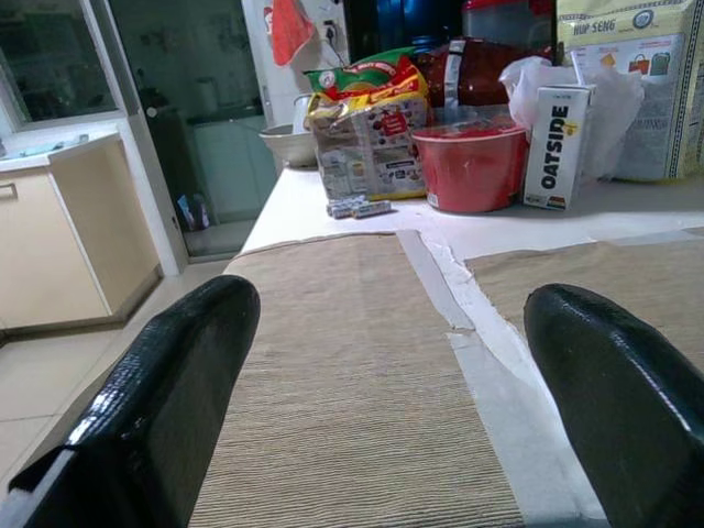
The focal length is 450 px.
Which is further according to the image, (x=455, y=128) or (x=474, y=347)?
(x=455, y=128)

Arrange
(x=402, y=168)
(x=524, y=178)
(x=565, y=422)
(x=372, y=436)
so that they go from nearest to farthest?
(x=565, y=422), (x=372, y=436), (x=524, y=178), (x=402, y=168)

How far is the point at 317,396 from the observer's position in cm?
24.0

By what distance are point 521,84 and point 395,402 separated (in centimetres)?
33.7

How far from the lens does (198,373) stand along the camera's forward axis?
0.07 m

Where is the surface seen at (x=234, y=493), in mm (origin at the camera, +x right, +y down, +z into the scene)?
(-53, 99, 189)

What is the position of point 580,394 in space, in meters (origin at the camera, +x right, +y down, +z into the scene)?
(0.041, 0.024, 0.082)

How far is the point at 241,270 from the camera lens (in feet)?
1.35

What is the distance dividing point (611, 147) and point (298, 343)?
0.39 m

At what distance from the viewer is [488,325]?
0.28 m

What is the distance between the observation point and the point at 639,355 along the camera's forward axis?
0.07 meters

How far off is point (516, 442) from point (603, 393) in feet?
0.46

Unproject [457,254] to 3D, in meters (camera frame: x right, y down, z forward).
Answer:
(0.087, -0.007, 0.389)

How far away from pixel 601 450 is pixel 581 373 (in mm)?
13

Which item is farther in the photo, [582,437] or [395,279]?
[395,279]

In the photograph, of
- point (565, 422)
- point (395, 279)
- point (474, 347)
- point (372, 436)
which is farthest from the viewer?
point (395, 279)

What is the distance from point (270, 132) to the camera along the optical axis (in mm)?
810

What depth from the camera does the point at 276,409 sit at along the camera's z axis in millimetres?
234

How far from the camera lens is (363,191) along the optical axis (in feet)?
1.83

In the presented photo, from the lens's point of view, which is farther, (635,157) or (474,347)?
(635,157)

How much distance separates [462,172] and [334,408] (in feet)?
1.00

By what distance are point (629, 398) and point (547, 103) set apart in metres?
0.41

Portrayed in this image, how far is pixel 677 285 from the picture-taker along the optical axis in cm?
29.5
